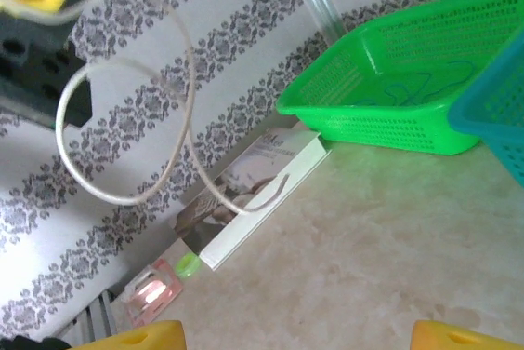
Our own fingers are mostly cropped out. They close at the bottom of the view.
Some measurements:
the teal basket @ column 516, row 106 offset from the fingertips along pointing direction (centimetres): 27.9
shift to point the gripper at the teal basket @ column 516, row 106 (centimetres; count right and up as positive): [+20.9, +0.4]
